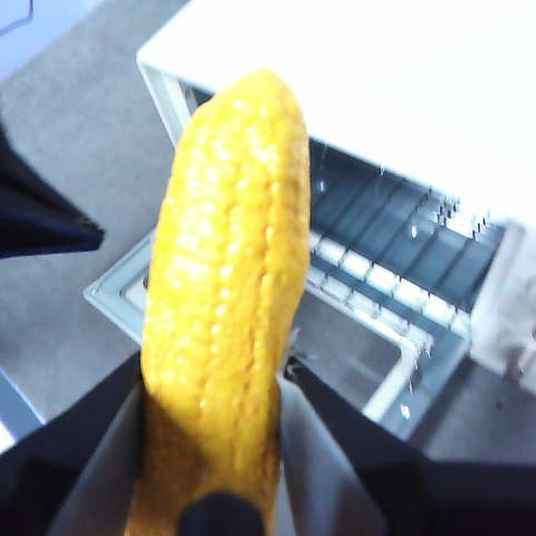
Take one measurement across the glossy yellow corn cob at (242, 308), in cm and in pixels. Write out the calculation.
Real size ≈ 3.2 cm
Edge pixels: (148, 296), (294, 315)
Size in pixels = sqrt((294 - 148)^2 + (315 - 296)^2) = 147 px
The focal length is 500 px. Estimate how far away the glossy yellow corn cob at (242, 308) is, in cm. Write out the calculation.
Distance from the camera = focal length * real size / size in pixels = 500 * 3.2 / 147 = 10.9 cm
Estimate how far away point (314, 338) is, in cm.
45.8
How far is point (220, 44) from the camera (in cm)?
37.2
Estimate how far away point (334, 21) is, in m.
0.356
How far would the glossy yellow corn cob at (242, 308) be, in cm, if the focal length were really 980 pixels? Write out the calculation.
Distance from the camera = focal length * real size / size in pixels = 980 * 3.2 / 147 = 21.3 cm
